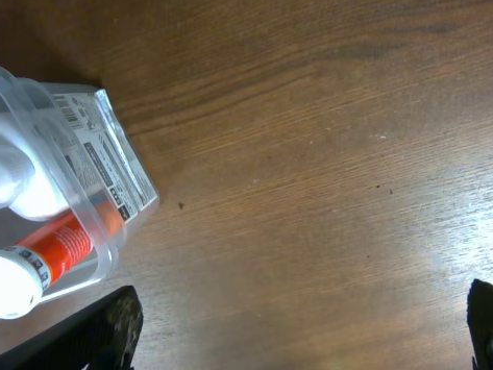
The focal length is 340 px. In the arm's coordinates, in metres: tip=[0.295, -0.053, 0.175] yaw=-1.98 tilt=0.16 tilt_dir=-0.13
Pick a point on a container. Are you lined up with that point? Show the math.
Container: pixel (70, 129)
Going straight down, the gripper lands at: (302, 161)
Error right in the image ≈ -0.139 m
Error up in the image ≈ 0.034 m
Image right, in the arm's axes = (cos(yaw), sin(yaw)) = (cos(-1.98), sin(-1.98)) = (-0.398, -0.917)
Image up, in the arm's axes = (-sin(yaw), cos(yaw)) = (0.917, -0.398)
Move = error right * image right + error up * image up = -0.139 * (-0.398, -0.917) + 0.034 * (0.917, -0.398) = (0.087, 0.114) m
Goal = tip + move = (0.295, -0.053) + (0.087, 0.114) = (0.382, 0.061) m
Length of the move = sqrt(0.087^2 + 0.114^2) = 0.143 m
Lined up (within 0.02 m)? 0.143 >= 0.02, so no
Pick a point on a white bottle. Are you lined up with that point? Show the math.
White bottle: pixel (5, 178)
Going straight down, the gripper lands at: (302, 161)
Error right in the image ≈ -0.145 m
Error up in the image ≈ 0.015 m (measured in the arm's xy plane; from this camera angle, the point appears below the landing spot)
Image right, in the arm's axes = (cos(yaw), sin(yaw)) = (cos(-1.98), sin(-1.98)) = (-0.398, -0.917)
Image up, in the arm's axes = (-sin(yaw), cos(yaw)) = (0.917, -0.398)
Move = error right * image right + error up * image up = -0.145 * (-0.398, -0.917) + 0.015 * (0.917, -0.398) = (0.071, 0.127) m
Goal = tip + move = (0.295, -0.053) + (0.071, 0.127) = (0.366, 0.074) m
Length of the move = sqrt(0.071^2 + 0.127^2) = 0.145 m
Lined up (within 0.02 m)? 0.145 >= 0.02, so no
